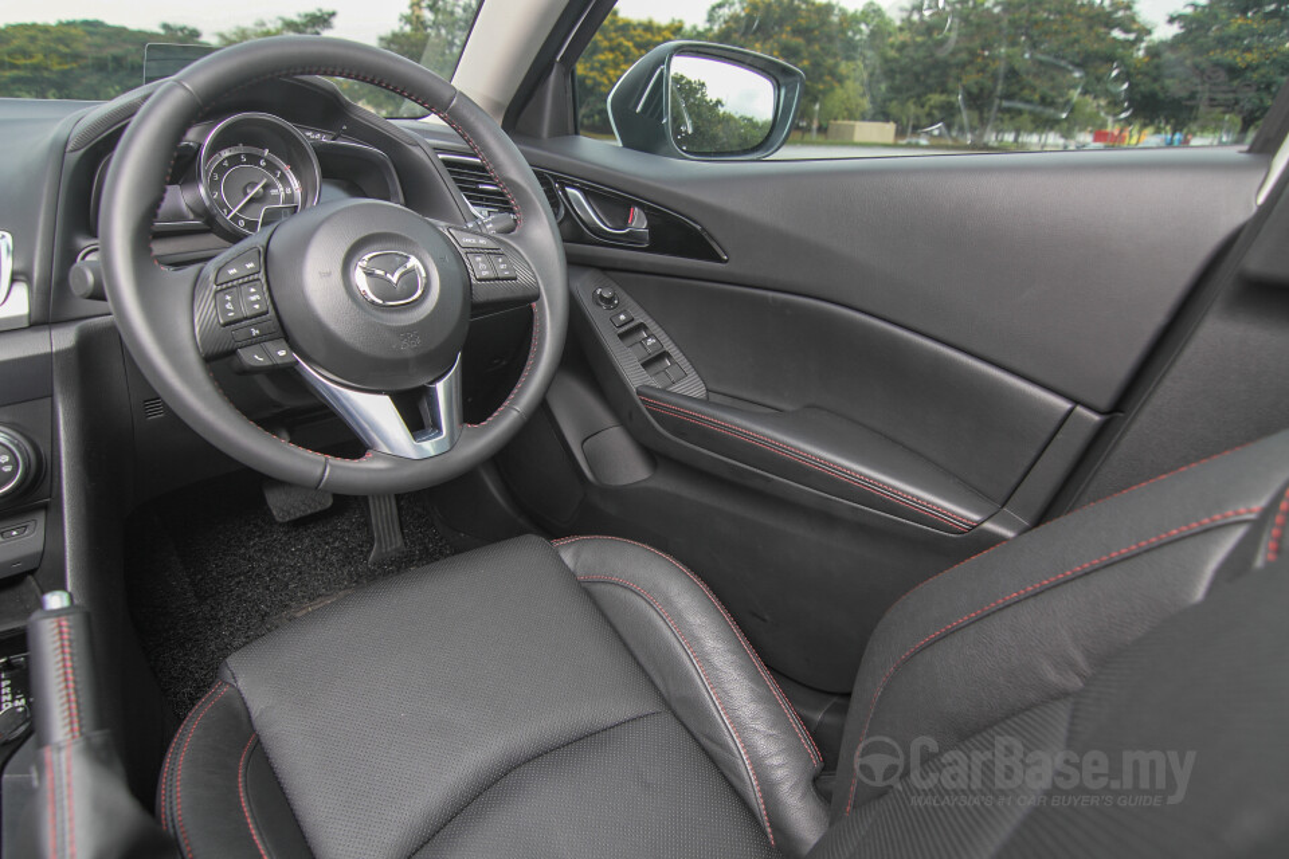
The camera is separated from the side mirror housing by 45 in.
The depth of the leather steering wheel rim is 29 in.
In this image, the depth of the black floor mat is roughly 47 in.
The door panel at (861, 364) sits 38 in from the camera.
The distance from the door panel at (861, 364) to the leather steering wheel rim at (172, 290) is 24 in.
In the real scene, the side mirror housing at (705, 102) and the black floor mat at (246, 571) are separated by 31 in, point to point.
